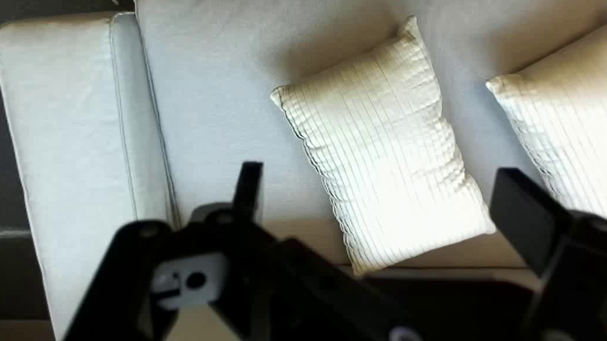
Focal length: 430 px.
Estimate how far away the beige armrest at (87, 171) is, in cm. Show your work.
Actual size ≈ 27.5 cm
Opposite edges: (22, 185), (163, 155)
Apparent size = sqrt((163 - 22)^2 + (185 - 155)^2) = 144 px
Distance = focal length * actual size / apparent size = 430 * 27.5 / 144 = 82.1 cm
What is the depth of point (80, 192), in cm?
83.7
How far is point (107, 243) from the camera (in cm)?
86.2
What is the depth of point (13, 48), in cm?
78.5
